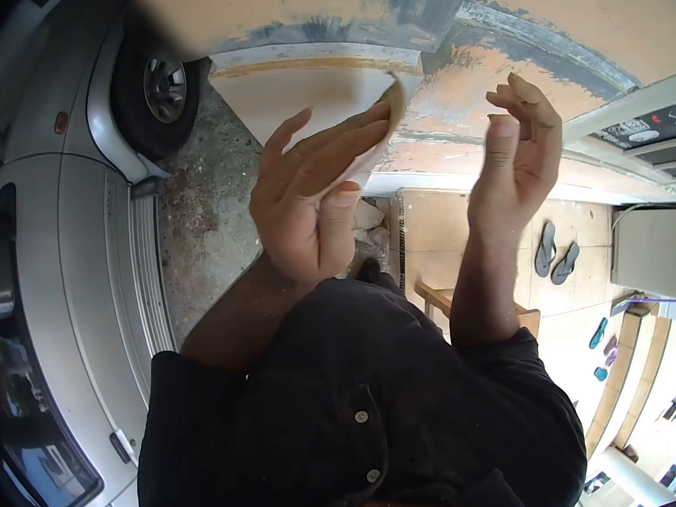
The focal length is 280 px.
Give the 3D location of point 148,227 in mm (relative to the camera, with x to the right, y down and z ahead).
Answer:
(-886, -119, 1058)

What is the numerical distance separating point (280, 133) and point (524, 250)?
1394 millimetres

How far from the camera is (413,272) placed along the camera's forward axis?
1.193 m

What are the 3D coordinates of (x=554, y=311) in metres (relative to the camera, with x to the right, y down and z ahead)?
(1.230, 0.339, 1.194)

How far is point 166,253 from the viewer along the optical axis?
1.395 meters

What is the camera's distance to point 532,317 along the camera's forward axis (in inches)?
27.11

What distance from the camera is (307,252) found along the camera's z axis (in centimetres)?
17.4

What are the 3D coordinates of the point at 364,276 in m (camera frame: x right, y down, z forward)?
(0.136, 0.117, 1.397)

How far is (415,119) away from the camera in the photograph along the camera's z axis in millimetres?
400

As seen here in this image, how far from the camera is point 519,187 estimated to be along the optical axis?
168 millimetres

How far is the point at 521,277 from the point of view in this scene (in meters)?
1.189

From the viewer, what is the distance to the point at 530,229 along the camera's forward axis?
118.2cm

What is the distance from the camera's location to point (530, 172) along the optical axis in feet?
0.538
